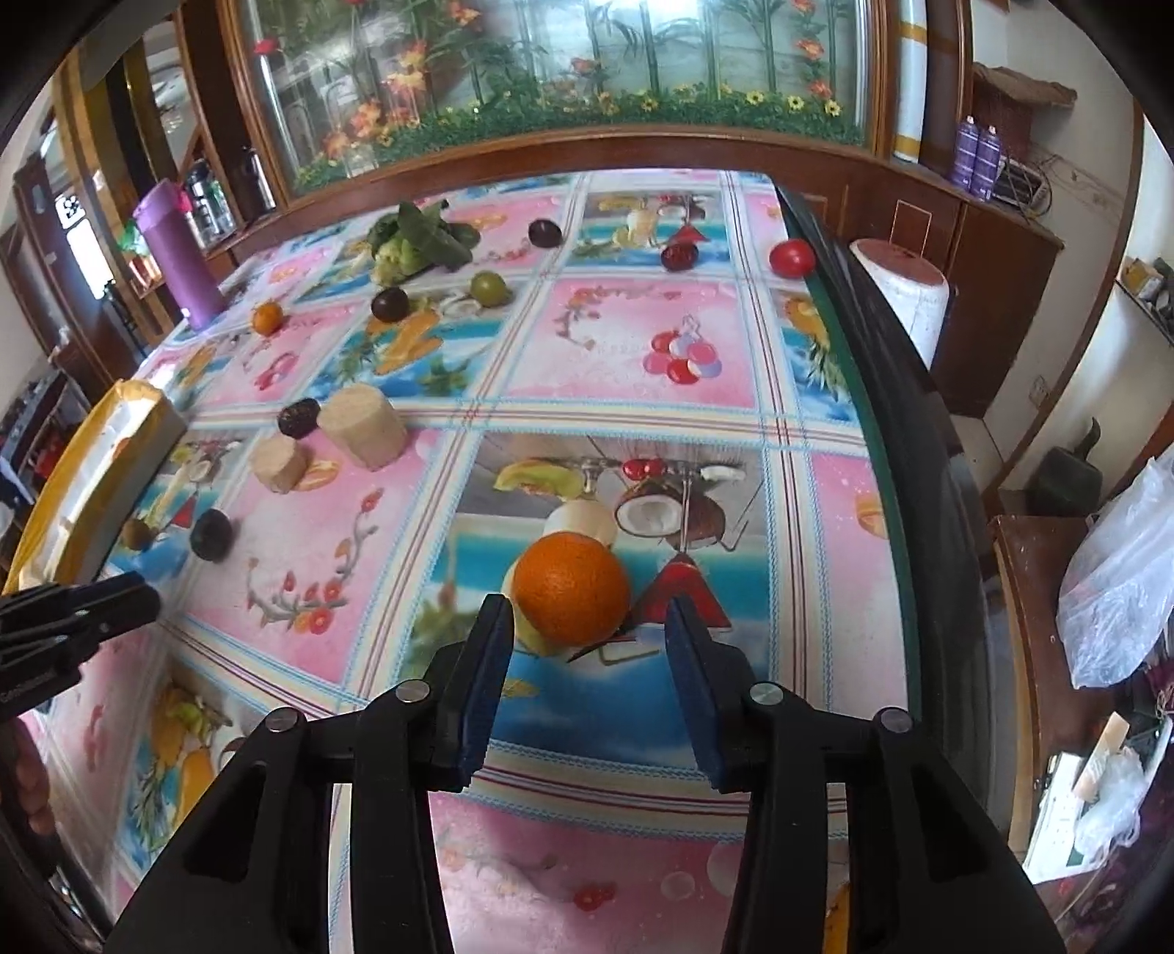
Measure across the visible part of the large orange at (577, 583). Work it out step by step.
True size ≈ 3.0 cm
Edge pixels: (533, 625), (610, 552)
Size in pixels = sqrt((610 - 533)^2 + (625 - 552)^2) = 106 px
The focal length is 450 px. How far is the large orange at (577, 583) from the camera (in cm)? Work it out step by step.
Depth = focal length * true size / size in pixels = 450 * 3.0 / 106 = 12.7 cm
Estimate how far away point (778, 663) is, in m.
0.127
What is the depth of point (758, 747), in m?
0.065
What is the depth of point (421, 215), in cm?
29.8
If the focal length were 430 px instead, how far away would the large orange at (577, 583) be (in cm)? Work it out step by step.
Depth = focal length * true size / size in pixels = 430 * 3.0 / 106 = 12.2 cm
